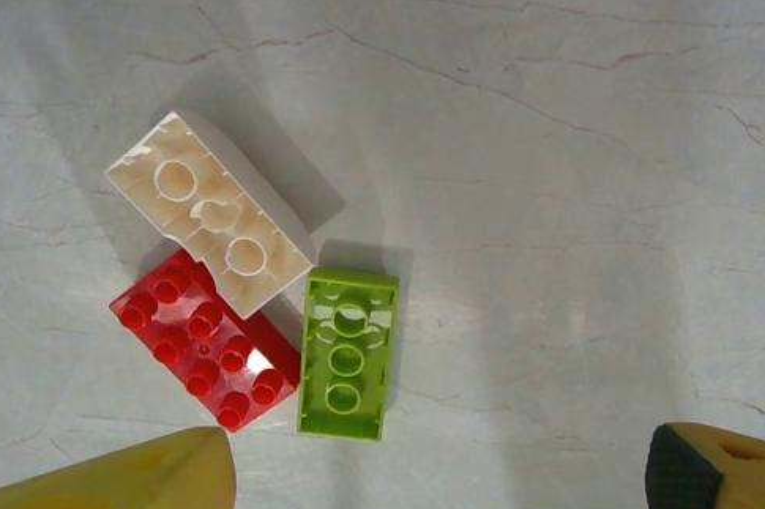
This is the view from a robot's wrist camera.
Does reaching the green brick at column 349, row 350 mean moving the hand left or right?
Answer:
Left.
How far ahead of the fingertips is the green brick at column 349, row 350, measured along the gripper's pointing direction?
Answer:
11.5 cm.
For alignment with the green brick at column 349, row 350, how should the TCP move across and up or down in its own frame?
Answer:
3.2 cm left; 6.8 cm down.
